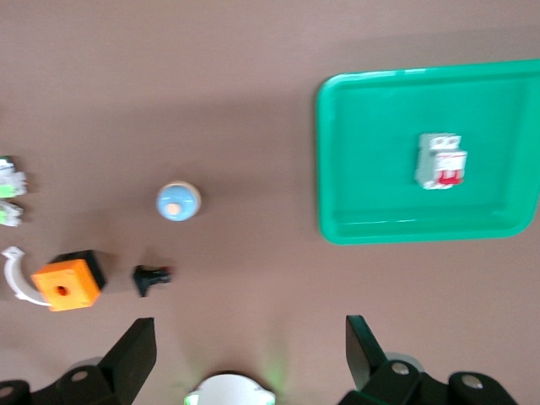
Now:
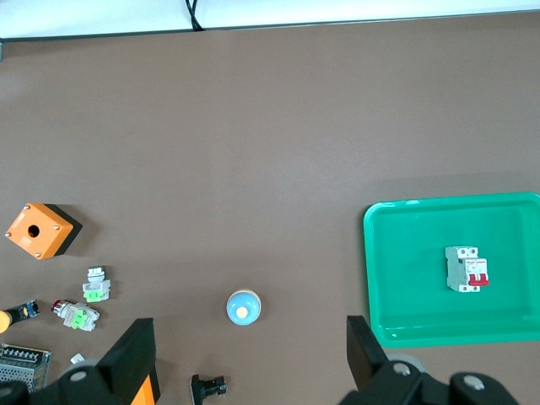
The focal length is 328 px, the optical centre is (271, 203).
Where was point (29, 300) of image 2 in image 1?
out of view
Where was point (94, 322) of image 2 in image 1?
[17, 217]
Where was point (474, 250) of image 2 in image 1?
[455, 139]
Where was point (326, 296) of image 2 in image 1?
[273, 189]
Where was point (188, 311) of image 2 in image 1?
[119, 205]
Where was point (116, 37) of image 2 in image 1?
out of view
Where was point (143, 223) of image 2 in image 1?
[41, 102]
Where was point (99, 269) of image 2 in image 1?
[3, 160]
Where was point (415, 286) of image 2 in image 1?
[377, 179]
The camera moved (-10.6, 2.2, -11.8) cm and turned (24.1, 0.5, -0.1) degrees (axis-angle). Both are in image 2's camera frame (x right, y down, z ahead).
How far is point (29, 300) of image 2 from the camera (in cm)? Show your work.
Match in image 1: out of view, so can't triangulate
Depth by eye ~ 62.9 cm
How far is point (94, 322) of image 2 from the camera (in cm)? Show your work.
Match in image 1: (17, 217)
Lens distortion: small
Corrected for the turn = (17, 217) rotated by (-24.1, -0.5, 0.1) degrees = (-18, 367)
Parallax in x = -18 - 94 = -112 px
Pixels from centre = -18 - 271 = -289 px
Depth = (focal length * move right - pixels from centre * move ahead) / parallax = (328 * (-10.6) - (-289) * (-11.8)) / (-112) = (-3476.8 - 3410.2) / (-112) = -6887 / (-112) = 61.5 cm
